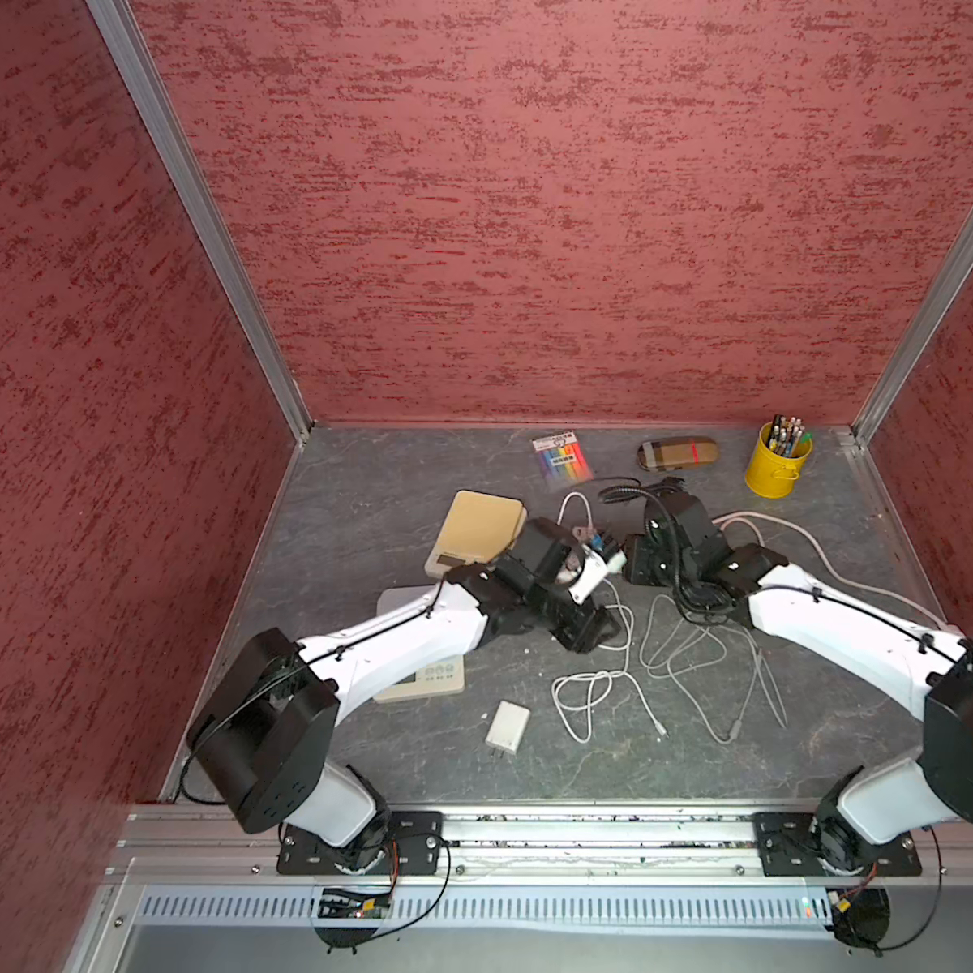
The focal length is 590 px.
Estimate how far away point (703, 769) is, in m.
0.817
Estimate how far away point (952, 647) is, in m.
0.470
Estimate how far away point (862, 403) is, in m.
1.228
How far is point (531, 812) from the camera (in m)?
0.788
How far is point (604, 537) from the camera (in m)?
0.744
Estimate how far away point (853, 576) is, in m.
1.025
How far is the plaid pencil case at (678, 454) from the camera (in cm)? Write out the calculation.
Physical size ≈ 17.5 cm
Edge pixels: (635, 458), (720, 449)
Apparent size = sqrt((720 - 635)^2 + (458 - 449)^2) = 85 px
Depth = focal length * physical size / apparent size = 590 * 17.5 / 85 = 121.5 cm
